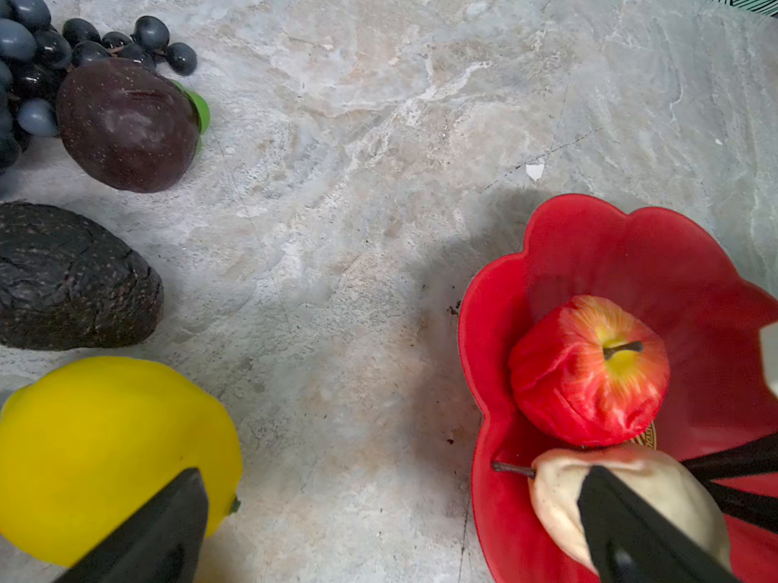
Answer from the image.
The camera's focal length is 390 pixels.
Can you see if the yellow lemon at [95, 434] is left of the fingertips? yes
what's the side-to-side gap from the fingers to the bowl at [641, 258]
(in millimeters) 171 millimeters to the right
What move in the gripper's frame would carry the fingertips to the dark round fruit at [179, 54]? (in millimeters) 134 millimeters to the left / 87 millimeters up / 219 millimeters forward
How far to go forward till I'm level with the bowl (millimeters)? about 172 millimeters
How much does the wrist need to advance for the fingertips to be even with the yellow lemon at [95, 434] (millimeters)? about 31 millimeters
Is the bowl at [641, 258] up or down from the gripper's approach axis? down
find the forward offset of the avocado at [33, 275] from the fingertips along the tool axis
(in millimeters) about 68 millimeters
